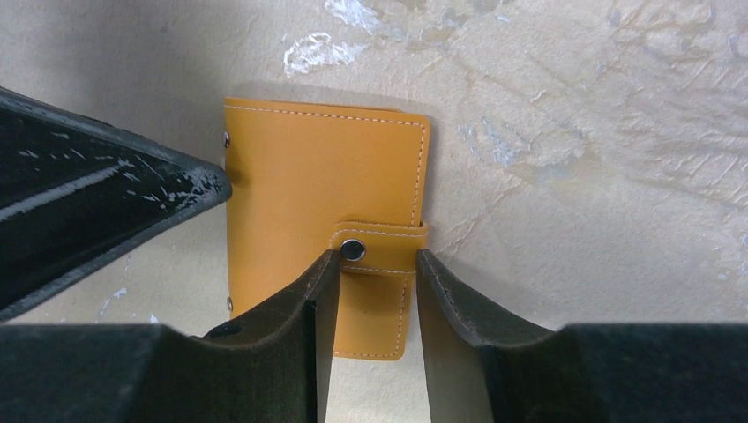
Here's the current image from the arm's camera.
> Should the hand be moved left or right to match up with the orange wallet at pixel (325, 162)?
The answer is left.
> What's the distance from my viewpoint to the orange wallet? No need to be exact.
About 15 cm from the camera.
